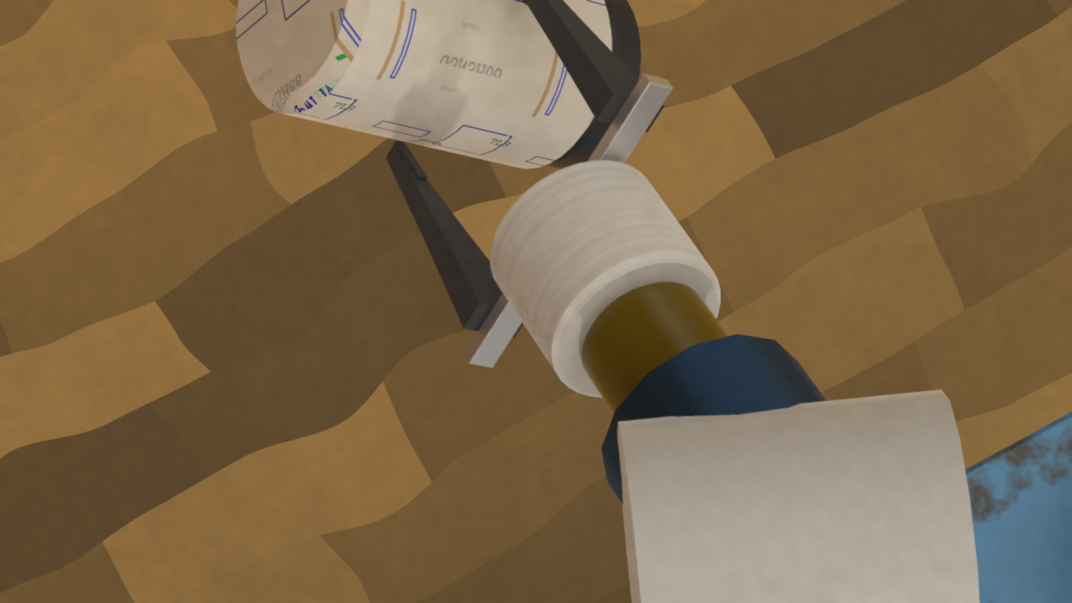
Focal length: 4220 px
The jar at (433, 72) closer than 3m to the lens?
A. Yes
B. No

A.

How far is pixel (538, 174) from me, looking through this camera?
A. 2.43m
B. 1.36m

A.

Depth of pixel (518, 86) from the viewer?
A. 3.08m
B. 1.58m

B.

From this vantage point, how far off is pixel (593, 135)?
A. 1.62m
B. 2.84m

A.

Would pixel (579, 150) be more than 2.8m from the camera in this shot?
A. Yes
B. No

B.

